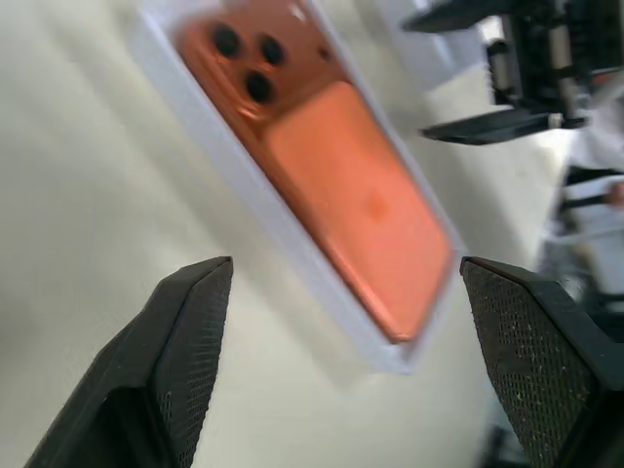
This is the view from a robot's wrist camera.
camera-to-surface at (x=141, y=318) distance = 68 millimetres
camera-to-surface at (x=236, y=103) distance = 140 millimetres
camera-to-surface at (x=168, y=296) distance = 73 millimetres
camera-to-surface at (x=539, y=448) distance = 69 millimetres
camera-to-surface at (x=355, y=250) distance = 157 millimetres
